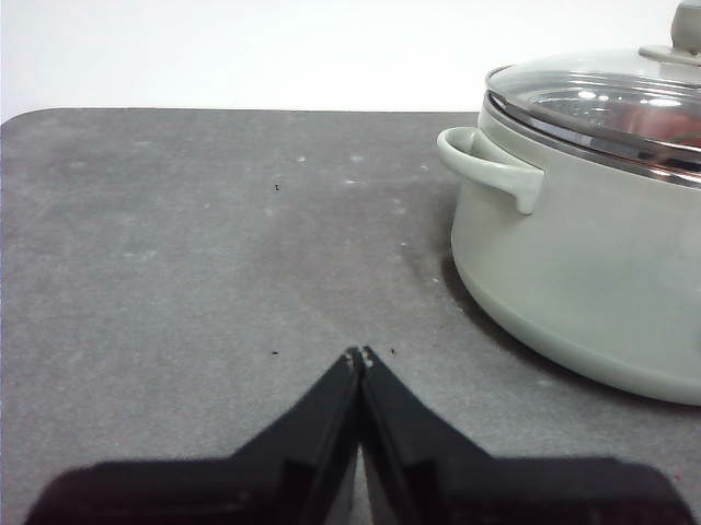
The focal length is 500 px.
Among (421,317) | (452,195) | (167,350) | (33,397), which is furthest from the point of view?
(452,195)

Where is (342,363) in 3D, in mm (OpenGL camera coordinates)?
(-4, -24, -118)

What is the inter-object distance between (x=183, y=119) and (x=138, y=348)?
0.478 m

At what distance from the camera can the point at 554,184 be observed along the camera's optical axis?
0.246m

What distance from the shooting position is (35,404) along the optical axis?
0.865 feet

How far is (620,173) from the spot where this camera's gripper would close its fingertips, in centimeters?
16.2

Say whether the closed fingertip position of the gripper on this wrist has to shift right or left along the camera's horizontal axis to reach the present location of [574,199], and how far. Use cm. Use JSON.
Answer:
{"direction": "right", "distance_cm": 10.4}

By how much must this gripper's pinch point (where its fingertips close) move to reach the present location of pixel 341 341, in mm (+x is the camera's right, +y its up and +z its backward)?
(-11, -23, -183)

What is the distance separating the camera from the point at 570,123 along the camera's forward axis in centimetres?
23.5

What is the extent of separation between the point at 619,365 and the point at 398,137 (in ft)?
1.560

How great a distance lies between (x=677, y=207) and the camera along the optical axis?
0.703ft

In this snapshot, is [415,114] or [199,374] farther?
[415,114]

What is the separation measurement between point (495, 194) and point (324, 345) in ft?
0.452

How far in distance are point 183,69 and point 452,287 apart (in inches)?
21.77

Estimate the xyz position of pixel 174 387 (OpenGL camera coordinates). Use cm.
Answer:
(-10.2, -6.9, -27.7)

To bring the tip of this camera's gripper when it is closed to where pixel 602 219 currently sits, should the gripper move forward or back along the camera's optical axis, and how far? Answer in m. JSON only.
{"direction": "forward", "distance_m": 0.101}

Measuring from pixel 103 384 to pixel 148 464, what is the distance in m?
0.253

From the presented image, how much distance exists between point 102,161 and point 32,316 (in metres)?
0.277

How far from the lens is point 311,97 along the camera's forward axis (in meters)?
0.765

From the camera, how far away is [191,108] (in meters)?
0.740

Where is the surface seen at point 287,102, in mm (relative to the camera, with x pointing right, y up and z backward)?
(-109, 247, -762)

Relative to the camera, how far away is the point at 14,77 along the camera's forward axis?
2.230ft

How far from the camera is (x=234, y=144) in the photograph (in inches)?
24.19

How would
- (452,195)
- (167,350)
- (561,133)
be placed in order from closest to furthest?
(561,133), (167,350), (452,195)

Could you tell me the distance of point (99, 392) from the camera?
0.895 feet

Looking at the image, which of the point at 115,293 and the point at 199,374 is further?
the point at 115,293

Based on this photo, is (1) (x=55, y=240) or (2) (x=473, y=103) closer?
(1) (x=55, y=240)
